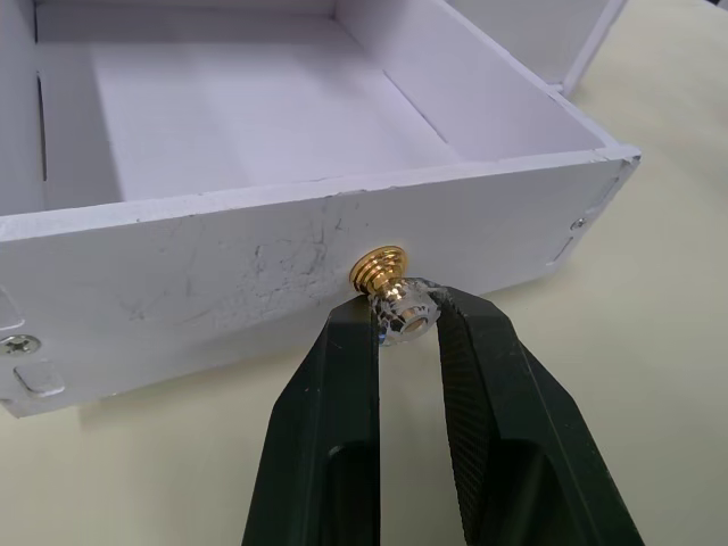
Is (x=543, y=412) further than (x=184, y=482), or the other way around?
(x=184, y=482)

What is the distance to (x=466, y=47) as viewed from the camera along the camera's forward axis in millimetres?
158

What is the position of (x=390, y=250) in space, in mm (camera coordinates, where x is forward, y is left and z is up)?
(93, -6, 4)

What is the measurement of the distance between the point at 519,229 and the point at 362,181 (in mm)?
51

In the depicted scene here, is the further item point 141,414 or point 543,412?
point 141,414

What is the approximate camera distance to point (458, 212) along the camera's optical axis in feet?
0.309

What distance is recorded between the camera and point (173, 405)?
10.8 centimetres

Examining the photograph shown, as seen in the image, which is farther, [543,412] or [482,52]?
[482,52]

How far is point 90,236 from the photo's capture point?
0.211 feet

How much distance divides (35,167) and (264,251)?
0.296ft

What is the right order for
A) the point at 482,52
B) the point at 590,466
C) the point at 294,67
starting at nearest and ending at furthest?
the point at 590,466, the point at 482,52, the point at 294,67

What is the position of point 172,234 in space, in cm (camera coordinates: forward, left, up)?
(7.0, 3.0, 0.5)

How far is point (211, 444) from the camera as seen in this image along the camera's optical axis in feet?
0.343

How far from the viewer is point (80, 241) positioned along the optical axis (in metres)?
0.064

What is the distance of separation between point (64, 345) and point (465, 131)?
0.143 m

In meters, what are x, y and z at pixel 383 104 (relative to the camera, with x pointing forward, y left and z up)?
(0.193, -0.009, 0.071)

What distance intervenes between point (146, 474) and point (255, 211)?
69 millimetres

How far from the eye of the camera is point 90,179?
13.3cm

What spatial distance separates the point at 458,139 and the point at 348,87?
6.1 cm

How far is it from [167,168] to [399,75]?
11.3cm

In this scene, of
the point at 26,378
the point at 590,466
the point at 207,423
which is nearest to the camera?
the point at 590,466

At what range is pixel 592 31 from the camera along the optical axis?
24.1cm

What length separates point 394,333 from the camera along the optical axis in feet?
0.294
